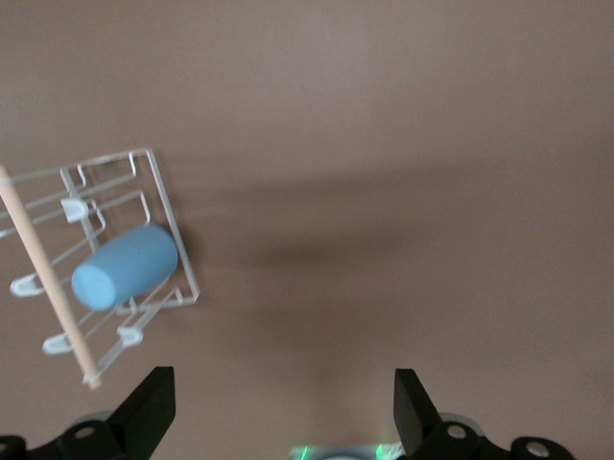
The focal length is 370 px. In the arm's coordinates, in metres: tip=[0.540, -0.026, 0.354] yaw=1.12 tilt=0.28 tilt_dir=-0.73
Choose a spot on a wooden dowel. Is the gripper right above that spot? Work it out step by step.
Wooden dowel: pixel (24, 227)
Going straight down, the gripper lands at: (321, 189)
Gap right in the image ≈ -0.277 m
Gap up in the image ≈ 0.005 m (measured in the arm's xy plane; from this camera angle, the point appears below the landing spot)
Image right, in the arm's axes = (cos(yaw), sin(yaw)) = (cos(1.12), sin(1.12)) = (0.436, 0.900)
Image up, in the arm's axes = (-sin(yaw), cos(yaw)) = (-0.900, 0.436)
Move = gap right × image right + gap up × image up = -0.277 × (0.436, 0.900) + 0.005 × (-0.900, 0.436) = (-0.125, -0.247) m
New position = tip + move = (0.540, -0.026) + (-0.125, -0.247) = (0.415, -0.273) m
Distance to move = √((-0.125)² + (-0.247)²) = 0.277 m
Lined up (within 0.02 m)? 0.277 ≥ 0.02, so no
